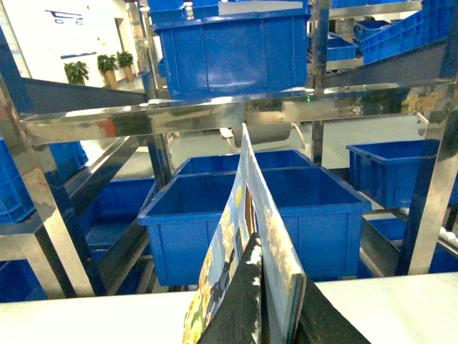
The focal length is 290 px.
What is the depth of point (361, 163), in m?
1.054
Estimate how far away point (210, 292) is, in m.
0.175
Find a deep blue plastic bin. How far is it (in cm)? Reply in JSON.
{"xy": [383, 168], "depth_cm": 91.4}
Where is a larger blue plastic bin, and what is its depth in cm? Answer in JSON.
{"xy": [266, 42], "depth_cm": 63.6}
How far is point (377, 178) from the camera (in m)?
0.958
